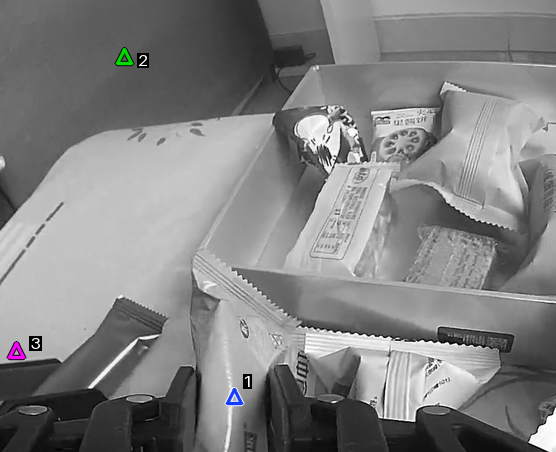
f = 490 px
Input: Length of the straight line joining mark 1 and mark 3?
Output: Looks like 21.9cm.
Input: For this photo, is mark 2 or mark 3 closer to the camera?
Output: It looks like mark 3 is nearer.
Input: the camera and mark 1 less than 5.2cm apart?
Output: no
